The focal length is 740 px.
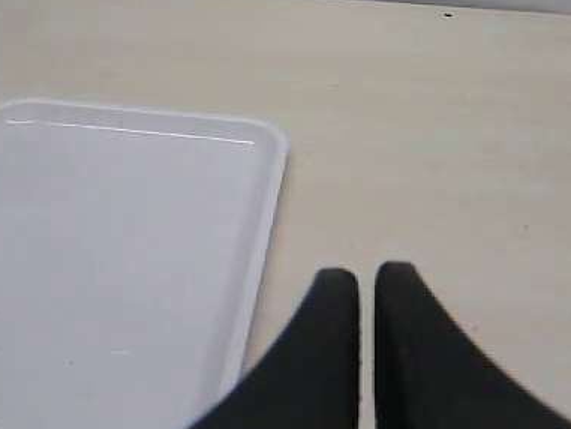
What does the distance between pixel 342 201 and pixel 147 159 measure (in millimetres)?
127

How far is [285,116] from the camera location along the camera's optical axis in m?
0.521

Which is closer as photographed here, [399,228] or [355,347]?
[355,347]

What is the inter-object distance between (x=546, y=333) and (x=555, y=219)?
0.311ft

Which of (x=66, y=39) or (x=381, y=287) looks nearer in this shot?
(x=381, y=287)

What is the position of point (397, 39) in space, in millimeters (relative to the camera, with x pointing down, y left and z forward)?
(-151, -97, 623)

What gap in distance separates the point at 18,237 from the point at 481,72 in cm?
36.7

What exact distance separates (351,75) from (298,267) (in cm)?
22.2

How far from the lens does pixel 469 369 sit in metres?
0.083

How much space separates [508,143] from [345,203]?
0.137 m

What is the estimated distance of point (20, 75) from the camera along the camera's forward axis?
1.823 feet

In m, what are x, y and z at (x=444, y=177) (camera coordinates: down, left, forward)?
(-0.023, -0.102, 0.469)

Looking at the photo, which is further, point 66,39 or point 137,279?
point 66,39

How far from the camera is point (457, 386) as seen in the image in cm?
7.9

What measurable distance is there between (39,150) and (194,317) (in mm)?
176

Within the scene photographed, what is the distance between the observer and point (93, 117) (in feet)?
1.641

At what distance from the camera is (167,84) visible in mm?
552

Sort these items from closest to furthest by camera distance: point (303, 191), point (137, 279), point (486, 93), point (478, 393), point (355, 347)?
1. point (478, 393)
2. point (355, 347)
3. point (137, 279)
4. point (303, 191)
5. point (486, 93)

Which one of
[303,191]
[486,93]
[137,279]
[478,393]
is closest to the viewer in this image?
[478,393]

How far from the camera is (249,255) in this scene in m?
0.399

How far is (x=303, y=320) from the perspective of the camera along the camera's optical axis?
3.81 inches

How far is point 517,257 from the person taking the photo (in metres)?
0.413

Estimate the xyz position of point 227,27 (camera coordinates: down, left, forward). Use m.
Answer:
(-0.161, 0.051, 0.631)
